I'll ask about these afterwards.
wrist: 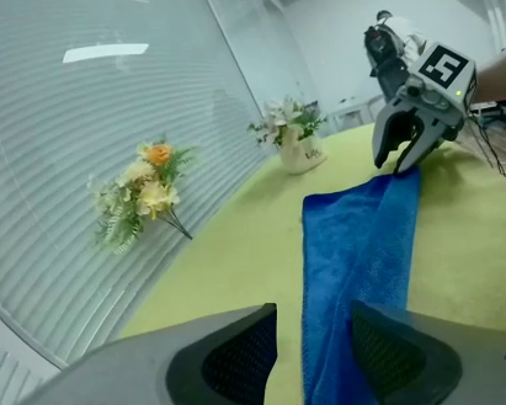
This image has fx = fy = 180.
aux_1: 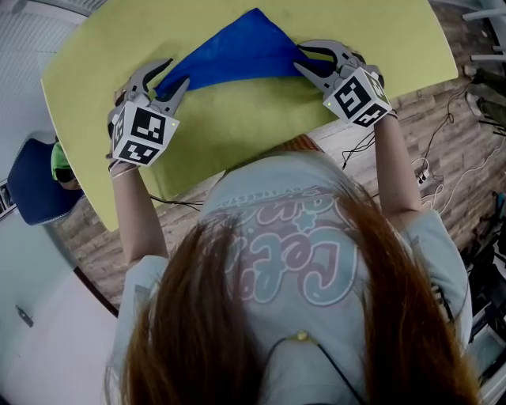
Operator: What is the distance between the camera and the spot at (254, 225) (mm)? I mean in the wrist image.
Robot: The depth is 345 mm.
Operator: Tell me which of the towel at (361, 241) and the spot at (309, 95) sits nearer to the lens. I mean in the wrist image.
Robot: Should be the towel at (361, 241).
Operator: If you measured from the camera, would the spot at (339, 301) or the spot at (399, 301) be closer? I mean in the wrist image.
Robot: The spot at (399, 301) is nearer the lens.
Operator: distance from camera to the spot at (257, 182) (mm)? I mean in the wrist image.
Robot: Its depth is about 568 mm.
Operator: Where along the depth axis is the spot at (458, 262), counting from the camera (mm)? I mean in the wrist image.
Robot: 85 mm, roughly.
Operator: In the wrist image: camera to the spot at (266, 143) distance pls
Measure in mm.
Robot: Depth: 443 mm.
